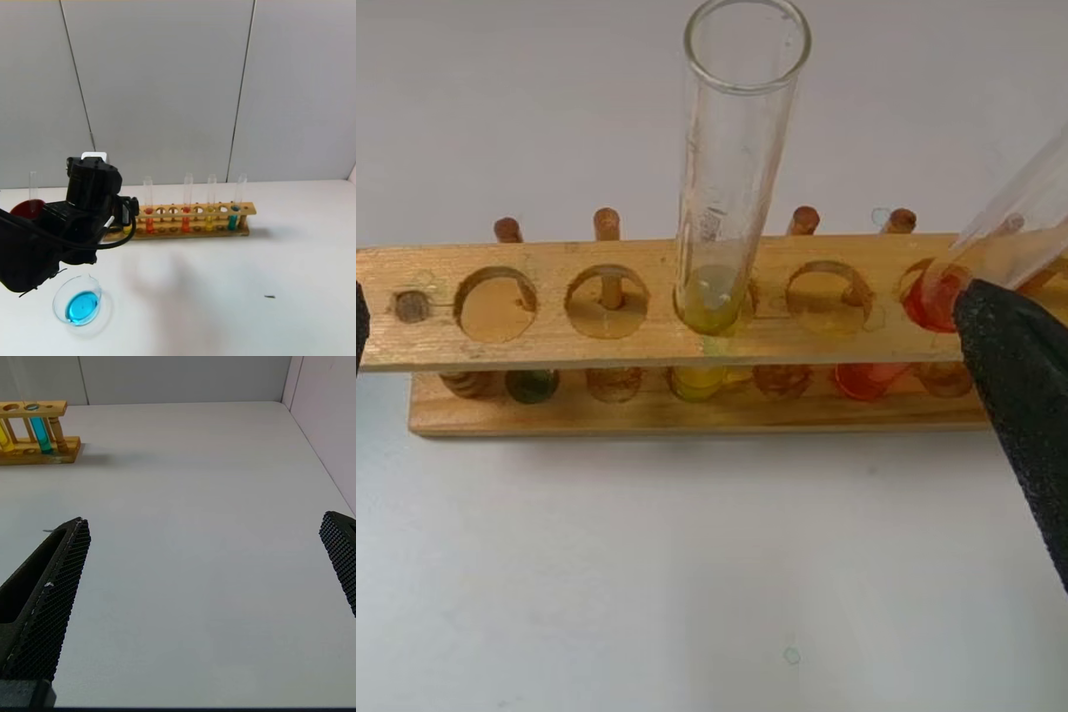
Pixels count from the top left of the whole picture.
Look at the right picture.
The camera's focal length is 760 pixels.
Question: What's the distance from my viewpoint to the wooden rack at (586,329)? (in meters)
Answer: 0.21m

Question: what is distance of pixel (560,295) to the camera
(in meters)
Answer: 0.21m

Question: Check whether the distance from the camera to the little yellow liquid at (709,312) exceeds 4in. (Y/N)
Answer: Y

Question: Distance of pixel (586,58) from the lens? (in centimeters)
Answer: 34cm

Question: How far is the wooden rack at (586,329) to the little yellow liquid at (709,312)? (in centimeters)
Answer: 4cm

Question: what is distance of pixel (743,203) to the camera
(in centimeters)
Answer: 14cm

